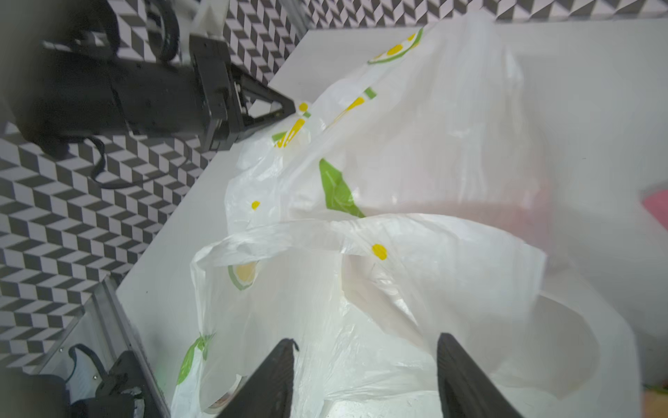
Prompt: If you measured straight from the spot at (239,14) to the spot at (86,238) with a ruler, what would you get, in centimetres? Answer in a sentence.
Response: The 3D distance between the spot at (239,14) and the spot at (86,238) comes to 53.8 cm.

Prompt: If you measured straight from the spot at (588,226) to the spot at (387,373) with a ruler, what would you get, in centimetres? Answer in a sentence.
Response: The 3D distance between the spot at (588,226) and the spot at (387,373) comes to 22.9 cm.

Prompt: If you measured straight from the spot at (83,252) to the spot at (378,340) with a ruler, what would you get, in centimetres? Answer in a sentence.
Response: The 3D distance between the spot at (83,252) and the spot at (378,340) comes to 56.5 cm.

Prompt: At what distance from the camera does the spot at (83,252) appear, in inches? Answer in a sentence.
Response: The distance from the camera to the spot at (83,252) is 17.3 in.

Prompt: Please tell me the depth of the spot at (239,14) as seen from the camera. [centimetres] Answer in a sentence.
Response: From where the picture was taken, the spot at (239,14) is about 53.5 cm away.

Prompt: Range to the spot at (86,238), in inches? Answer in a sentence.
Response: The distance between the lens and the spot at (86,238) is 17.2 in.

